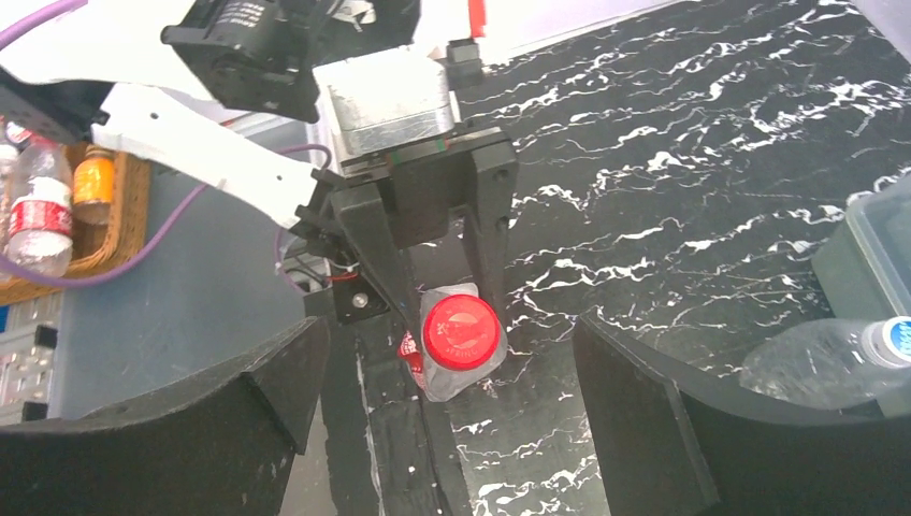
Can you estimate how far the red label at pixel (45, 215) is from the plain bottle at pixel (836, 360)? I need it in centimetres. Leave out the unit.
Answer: 87.4
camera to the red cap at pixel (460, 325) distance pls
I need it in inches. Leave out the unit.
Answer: 7.5
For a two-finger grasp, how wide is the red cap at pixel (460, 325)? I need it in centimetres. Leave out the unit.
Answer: 3.1
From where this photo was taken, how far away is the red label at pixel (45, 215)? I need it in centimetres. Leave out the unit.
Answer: 60.7
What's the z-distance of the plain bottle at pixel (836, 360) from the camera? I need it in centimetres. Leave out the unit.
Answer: 34.0
